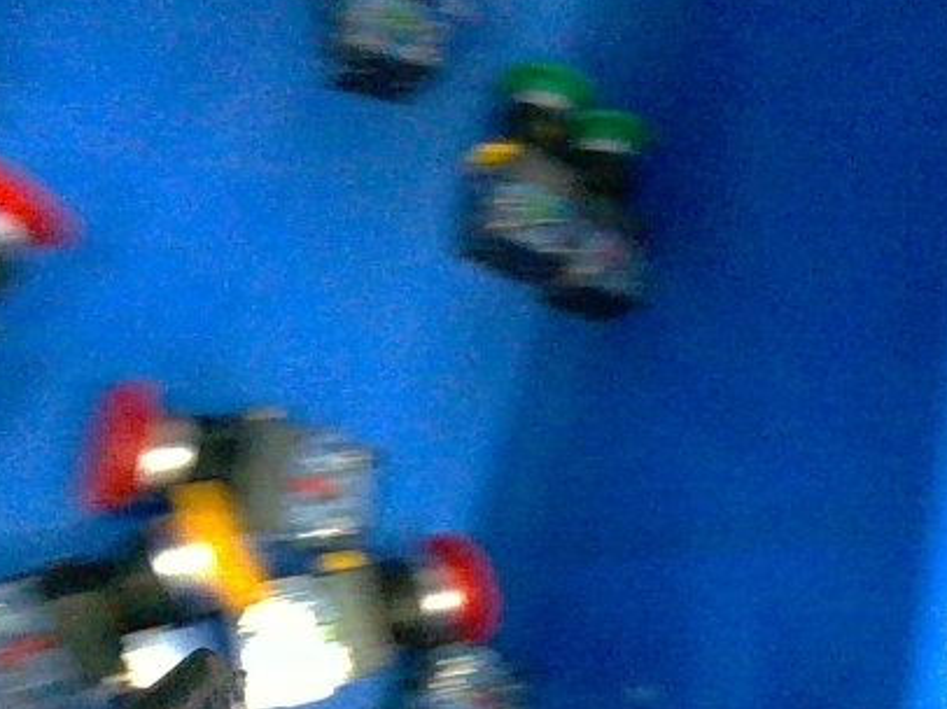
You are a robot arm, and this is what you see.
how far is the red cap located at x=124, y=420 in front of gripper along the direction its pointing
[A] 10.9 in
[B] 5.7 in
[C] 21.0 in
B
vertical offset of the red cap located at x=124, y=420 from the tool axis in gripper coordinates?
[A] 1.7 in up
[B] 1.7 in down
B
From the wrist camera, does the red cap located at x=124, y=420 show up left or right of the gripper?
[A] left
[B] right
A
